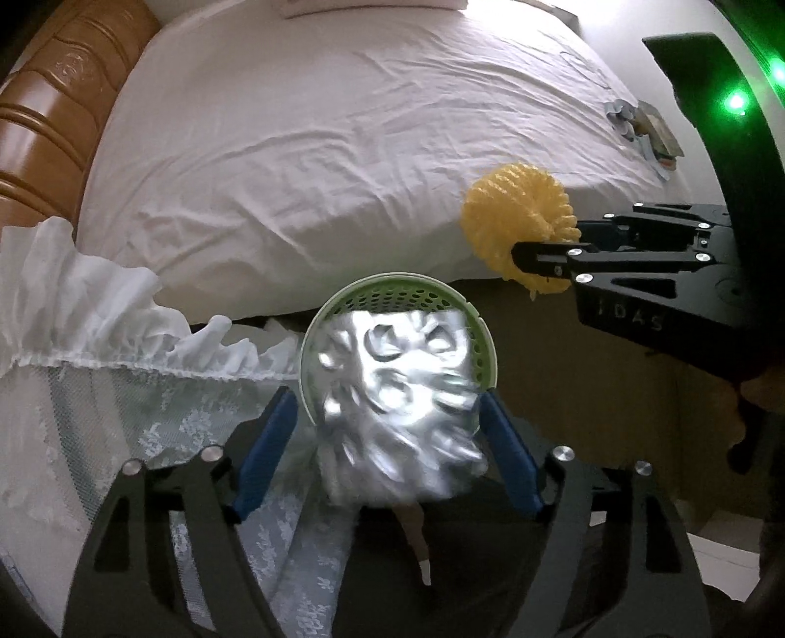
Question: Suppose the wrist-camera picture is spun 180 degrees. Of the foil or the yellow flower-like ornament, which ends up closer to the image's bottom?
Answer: the yellow flower-like ornament

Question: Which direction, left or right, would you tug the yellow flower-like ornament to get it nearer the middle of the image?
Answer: left

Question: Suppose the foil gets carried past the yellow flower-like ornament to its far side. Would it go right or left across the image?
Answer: right

